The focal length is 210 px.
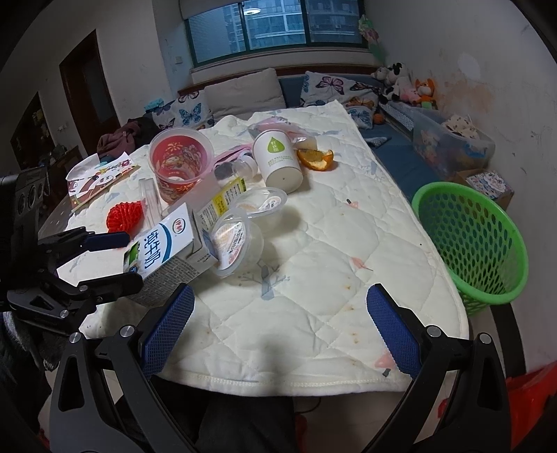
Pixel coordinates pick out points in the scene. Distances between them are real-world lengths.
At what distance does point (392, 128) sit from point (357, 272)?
148.0 centimetres

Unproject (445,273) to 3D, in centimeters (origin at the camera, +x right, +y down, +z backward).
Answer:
(17.8, 5.3, -17.7)

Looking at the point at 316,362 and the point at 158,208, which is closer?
the point at 316,362

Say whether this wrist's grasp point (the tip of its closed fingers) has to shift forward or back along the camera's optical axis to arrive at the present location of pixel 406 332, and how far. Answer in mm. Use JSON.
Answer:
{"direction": "back", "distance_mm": 63}

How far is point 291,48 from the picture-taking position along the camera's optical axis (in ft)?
5.720

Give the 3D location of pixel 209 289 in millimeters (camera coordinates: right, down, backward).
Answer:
(-73, 67, -207)

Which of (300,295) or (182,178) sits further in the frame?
(182,178)

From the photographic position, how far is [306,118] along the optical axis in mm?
554

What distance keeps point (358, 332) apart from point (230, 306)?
11.9 cm

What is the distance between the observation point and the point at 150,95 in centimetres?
153.2

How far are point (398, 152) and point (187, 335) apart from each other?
3.930 ft

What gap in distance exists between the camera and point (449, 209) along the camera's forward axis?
35.4 centimetres

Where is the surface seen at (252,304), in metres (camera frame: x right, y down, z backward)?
(-0.026, 0.075, -0.191)

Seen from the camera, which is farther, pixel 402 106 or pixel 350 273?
pixel 402 106

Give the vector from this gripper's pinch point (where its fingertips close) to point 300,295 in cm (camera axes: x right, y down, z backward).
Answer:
(1.8, 2.9, -6.3)

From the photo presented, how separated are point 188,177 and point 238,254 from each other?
213 mm

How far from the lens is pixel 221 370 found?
0.475 ft

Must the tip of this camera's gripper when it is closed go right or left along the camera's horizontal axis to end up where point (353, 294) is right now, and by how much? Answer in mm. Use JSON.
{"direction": "right", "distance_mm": 67}

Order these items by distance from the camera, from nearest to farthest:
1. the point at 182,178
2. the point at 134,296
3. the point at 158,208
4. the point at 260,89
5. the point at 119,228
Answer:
the point at 134,296 → the point at 158,208 → the point at 119,228 → the point at 182,178 → the point at 260,89

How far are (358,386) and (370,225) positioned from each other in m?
0.178

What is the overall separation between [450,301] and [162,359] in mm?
237

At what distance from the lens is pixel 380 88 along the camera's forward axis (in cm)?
131.5

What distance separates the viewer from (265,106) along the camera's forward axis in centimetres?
143.3

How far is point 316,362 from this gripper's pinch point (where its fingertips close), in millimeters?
79

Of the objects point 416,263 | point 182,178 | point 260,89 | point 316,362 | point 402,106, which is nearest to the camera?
point 316,362

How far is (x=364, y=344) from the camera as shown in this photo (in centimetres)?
14.8

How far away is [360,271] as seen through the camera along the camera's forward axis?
0.202 metres
